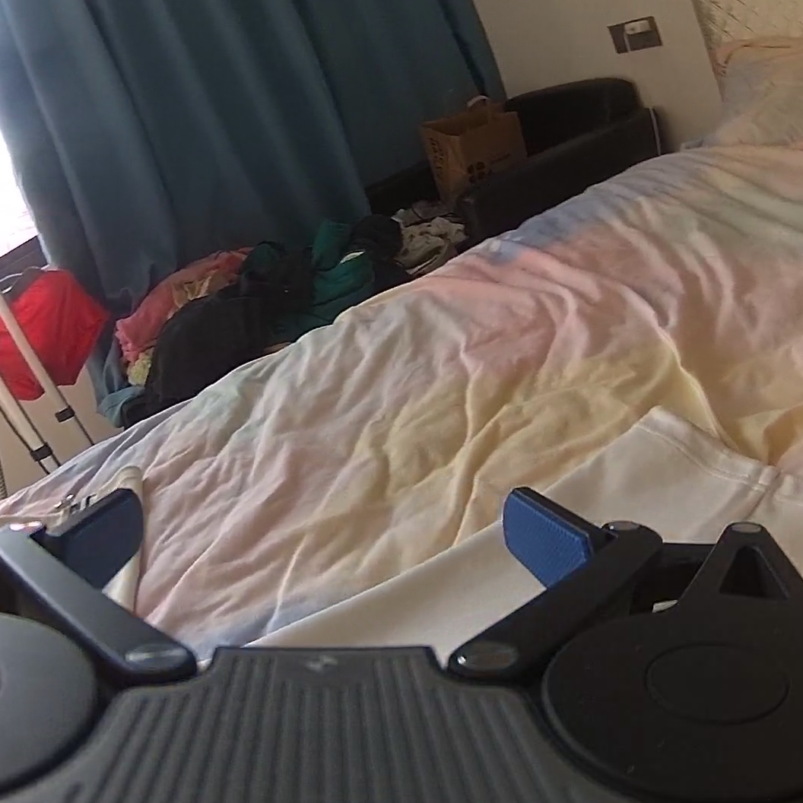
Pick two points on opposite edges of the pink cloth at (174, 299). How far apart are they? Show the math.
True size ≈ 38.7 cm
Edge pixels: (120, 345), (230, 252)
Size in pixels = √((230 − 120)² + (345 − 252)²) = 144 px
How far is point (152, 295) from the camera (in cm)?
143.4
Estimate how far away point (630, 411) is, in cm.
38.1
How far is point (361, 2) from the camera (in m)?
1.535
